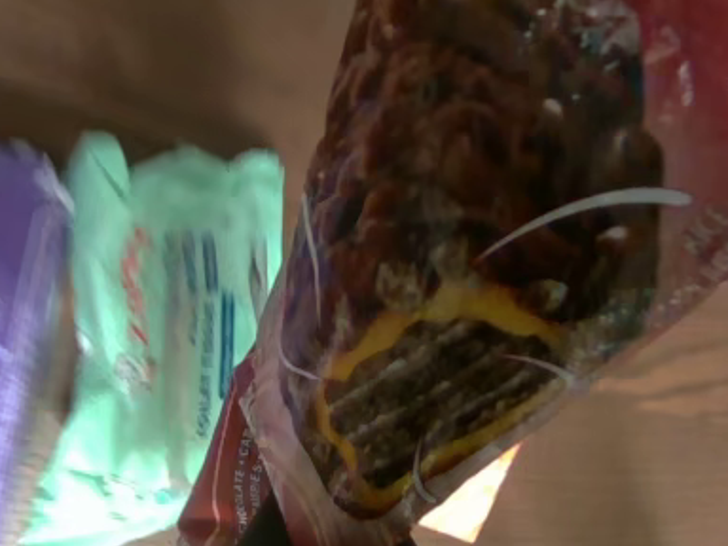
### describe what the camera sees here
A close-up, blurry view of a snack wrapper with a dark brown food picture and red areas, with a mint green packet and a purple packet beside it on a brown wooden-looking surface.

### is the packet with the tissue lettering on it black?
No, it's mint green.

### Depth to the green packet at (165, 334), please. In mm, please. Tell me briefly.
About 168mm from the camera.

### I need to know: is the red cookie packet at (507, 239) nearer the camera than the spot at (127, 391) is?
yep

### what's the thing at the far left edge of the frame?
It's a shiny purple packet, only partly in view.

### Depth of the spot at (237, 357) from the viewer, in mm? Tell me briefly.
Maybe 185mm.

